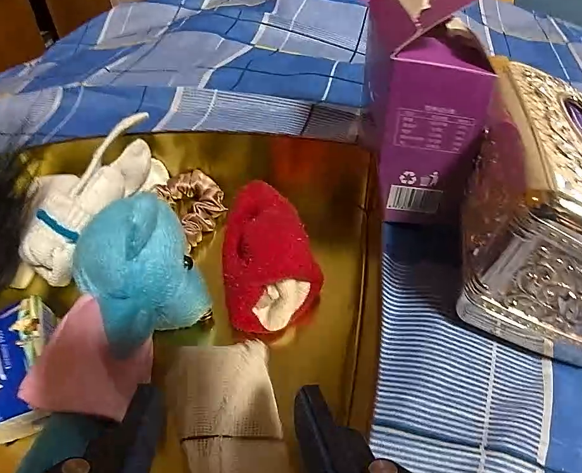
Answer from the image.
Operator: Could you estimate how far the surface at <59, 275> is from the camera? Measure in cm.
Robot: 19 cm
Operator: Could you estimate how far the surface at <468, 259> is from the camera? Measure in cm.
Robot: 19 cm
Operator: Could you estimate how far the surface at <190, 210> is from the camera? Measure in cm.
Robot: 25 cm
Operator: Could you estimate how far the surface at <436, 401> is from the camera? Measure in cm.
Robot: 18 cm
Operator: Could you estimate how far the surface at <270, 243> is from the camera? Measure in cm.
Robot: 19 cm
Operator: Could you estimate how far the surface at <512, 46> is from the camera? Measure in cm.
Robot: 57 cm
